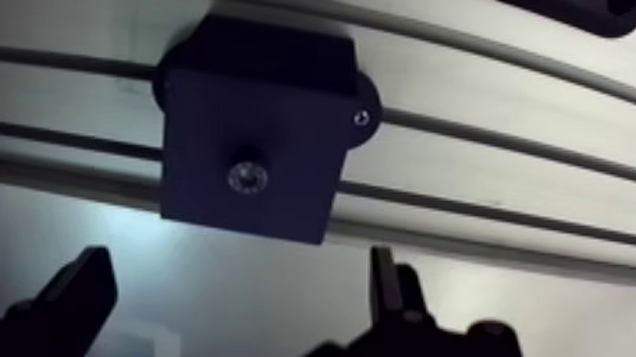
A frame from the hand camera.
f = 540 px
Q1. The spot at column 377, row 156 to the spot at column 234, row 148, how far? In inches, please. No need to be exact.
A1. 4 inches

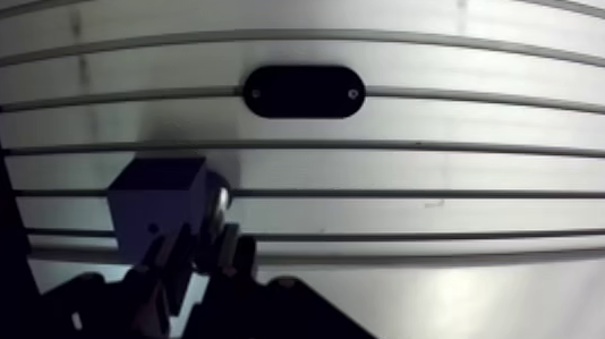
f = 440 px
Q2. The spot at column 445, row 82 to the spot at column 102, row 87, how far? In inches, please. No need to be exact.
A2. 12 inches

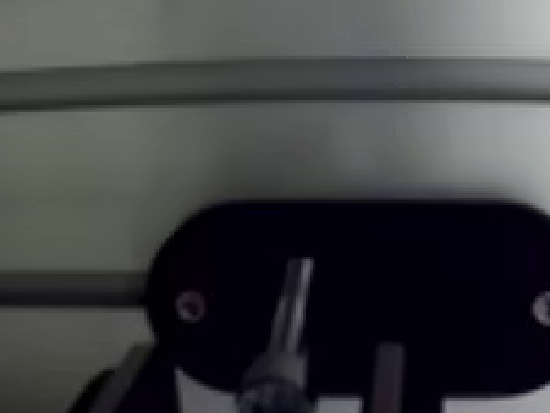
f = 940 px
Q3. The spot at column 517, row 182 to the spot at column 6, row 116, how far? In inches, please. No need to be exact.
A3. 5 inches

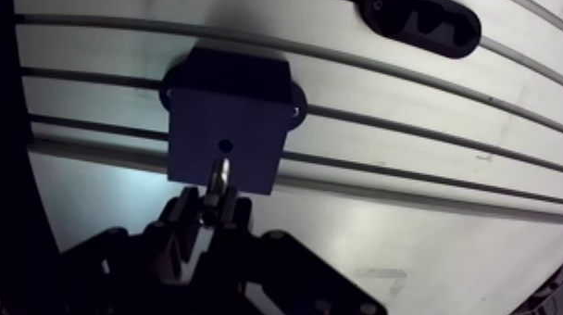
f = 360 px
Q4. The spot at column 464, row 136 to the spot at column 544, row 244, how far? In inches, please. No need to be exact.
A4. 12 inches

